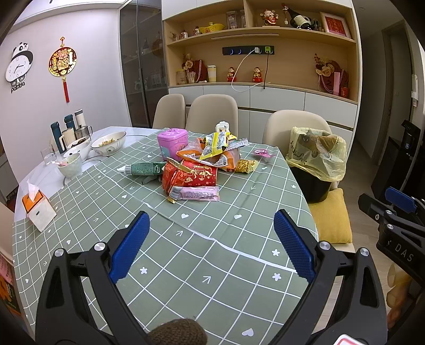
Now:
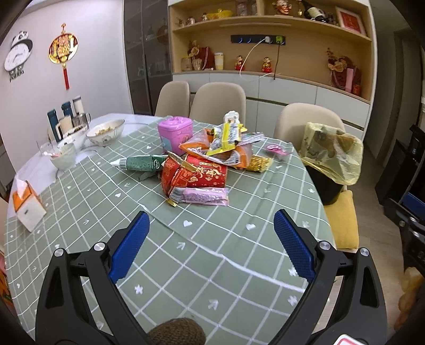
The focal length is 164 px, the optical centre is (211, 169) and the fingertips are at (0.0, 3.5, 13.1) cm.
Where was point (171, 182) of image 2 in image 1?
[170, 182]
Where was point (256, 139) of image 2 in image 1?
[241, 145]
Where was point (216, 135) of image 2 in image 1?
[207, 143]
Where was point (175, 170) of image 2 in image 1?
[173, 172]
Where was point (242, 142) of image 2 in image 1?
[229, 148]
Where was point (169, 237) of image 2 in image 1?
[169, 226]
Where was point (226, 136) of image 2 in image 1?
[216, 142]
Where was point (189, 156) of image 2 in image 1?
[185, 161]
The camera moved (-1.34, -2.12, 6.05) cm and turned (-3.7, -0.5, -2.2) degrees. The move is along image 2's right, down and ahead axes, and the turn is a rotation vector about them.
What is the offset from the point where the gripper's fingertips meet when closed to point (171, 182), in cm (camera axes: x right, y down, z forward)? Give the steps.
Same point in image 1: (170, 182)
Lens distortion: small
Without the rotation = (170, 182) rotated by (3.7, 0.5, 2.2) degrees = (171, 170)
Parallax in y = 170 - 182 = -12 px
Pixels from centre = 170 - 169 = 1 px
Depth = (focal length * move down - pixels from centre * move ahead) / parallax = (164 * (-2.12) - 1 * 6.05) / (-12) = (-347.68 - 6.05) / (-12) = -353.73 / (-12) = 29.5 cm
Right of the camera ≈ -7.3 cm
Down from the camera ≈ 2.5 cm
From the fingertips = (right, down, depth) - fingertips = (-7.3, 2.5, 29.5) - (0.0, 3.5, 13.1) = (-7.3, -1.0, 16.4) cm
Would the fingertips close on that exact spot? no
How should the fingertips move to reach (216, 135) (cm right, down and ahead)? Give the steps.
Same point in image 1: (207, 143)
Lens distortion: small
Without the rotation = (207, 143) rotated by (3.7, 0.5, 2.2) degrees = (210, 132)
Parallax in x = 210 - 216 = -6 px, too small to triangulate
Depth ≈ 36.3 cm
Right of the camera = (x - centre x) * depth / focal length = (216 - 211) * 36.3 / 164 = 1.1 cm
Down from the camera = (y - centre y) * depth / focal length = (135 - 169) * 36.3 / 164 = -7.5 cm
From the fingertips = (right, down, depth) - fingertips = (1.1, -7.5, 36.3) - (0.0, 3.5, 13.1) = (1.1, -11.0, 23.2) cm
Would the fingertips close on that exact spot? no
